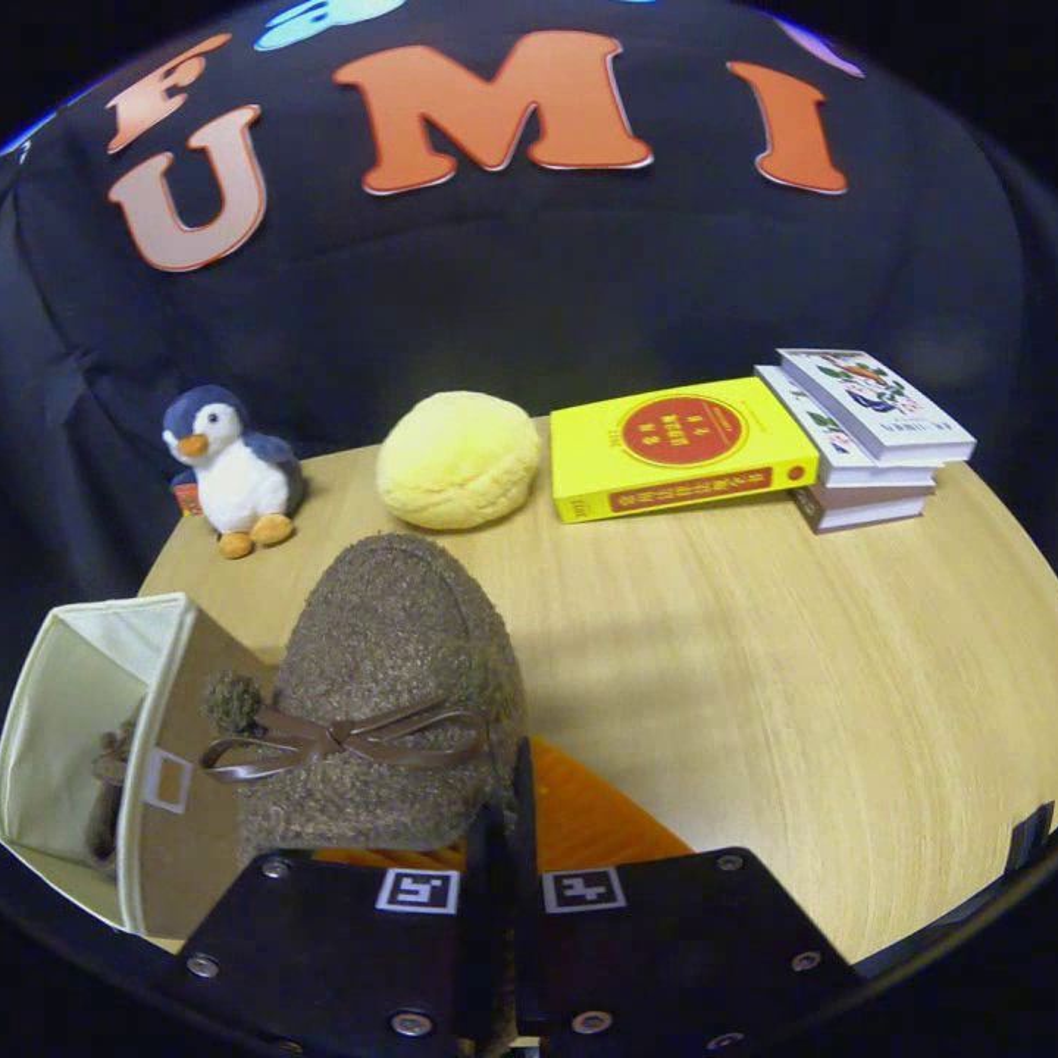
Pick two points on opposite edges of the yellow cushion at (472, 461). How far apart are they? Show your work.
Real size ≈ 16.0 cm
Edges: (376, 461), (541, 461)
Apparent size = 541 - 376 = 165 px
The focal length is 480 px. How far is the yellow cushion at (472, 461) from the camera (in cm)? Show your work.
Depth = focal length · real size / apparent size = 480 · 16.0 / 165 = 46.5 cm
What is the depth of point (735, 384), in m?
0.499
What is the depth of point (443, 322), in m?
0.580
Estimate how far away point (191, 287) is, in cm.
52.7
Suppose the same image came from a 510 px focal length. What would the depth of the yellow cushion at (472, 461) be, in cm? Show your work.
Depth = focal length · real size / apparent size = 510 · 16.0 / 165 = 49.5 cm
